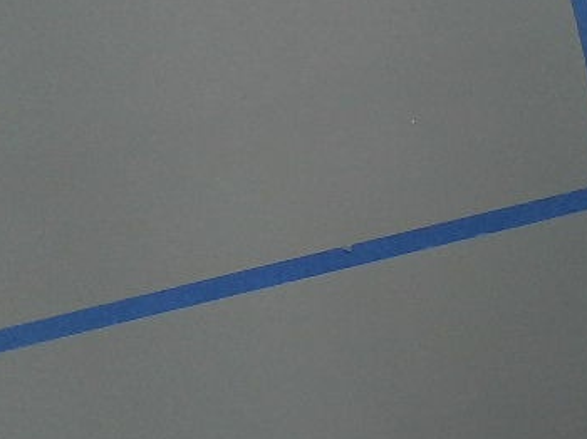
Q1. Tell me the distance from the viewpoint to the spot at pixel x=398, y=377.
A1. 36.4 centimeters

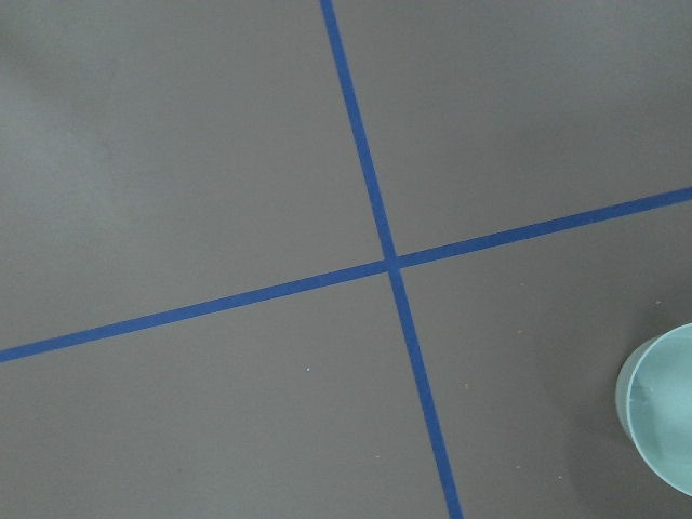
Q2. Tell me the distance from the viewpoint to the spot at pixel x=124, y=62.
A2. 45.0 centimeters

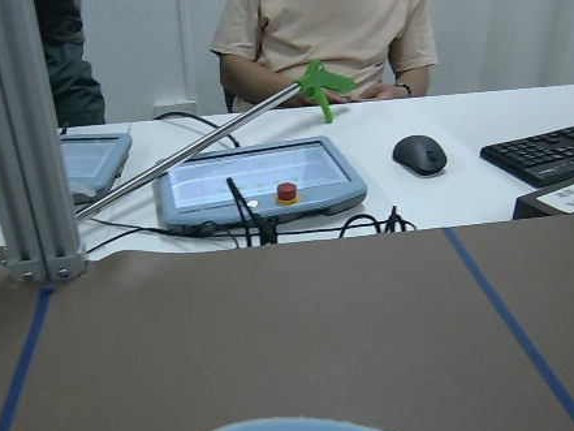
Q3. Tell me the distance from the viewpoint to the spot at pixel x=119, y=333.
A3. 49.2 centimeters

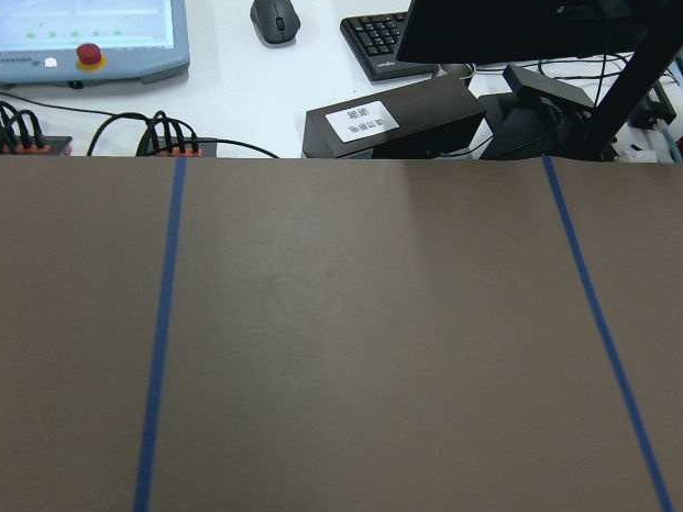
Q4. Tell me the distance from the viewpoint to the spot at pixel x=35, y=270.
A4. 42.7 centimeters

